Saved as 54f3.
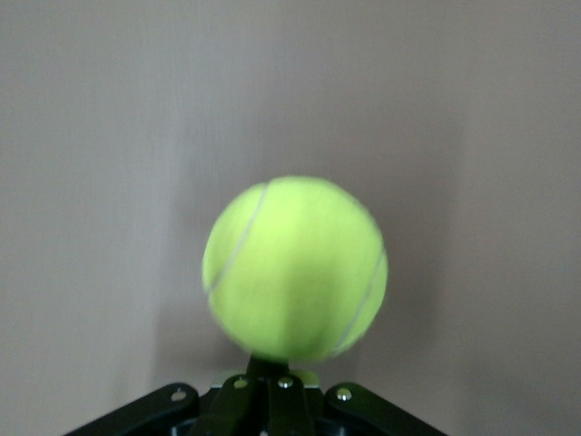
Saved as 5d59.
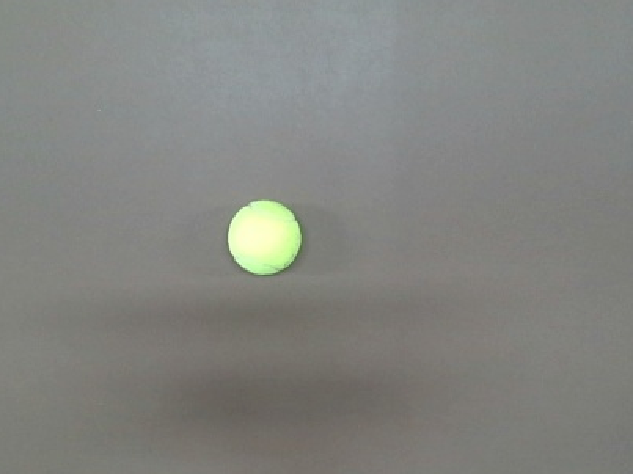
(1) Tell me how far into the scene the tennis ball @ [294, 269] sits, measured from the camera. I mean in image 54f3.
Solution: about 10.8 centimeters
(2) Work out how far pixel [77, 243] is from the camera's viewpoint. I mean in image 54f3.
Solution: about 14.8 centimeters
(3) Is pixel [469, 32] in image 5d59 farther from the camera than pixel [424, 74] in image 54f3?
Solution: yep
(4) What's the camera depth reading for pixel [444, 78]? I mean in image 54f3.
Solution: about 16.0 centimeters
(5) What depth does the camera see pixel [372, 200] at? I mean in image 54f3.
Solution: about 15.9 centimeters
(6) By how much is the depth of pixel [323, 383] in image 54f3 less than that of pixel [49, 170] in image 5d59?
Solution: 40.2 centimeters
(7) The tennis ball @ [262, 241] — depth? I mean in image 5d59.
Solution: about 53.0 centimeters
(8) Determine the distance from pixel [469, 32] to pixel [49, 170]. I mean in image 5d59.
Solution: about 40.2 centimeters
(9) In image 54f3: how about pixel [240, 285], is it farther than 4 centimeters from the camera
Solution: yep
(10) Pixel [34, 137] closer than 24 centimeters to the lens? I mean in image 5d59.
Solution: nope
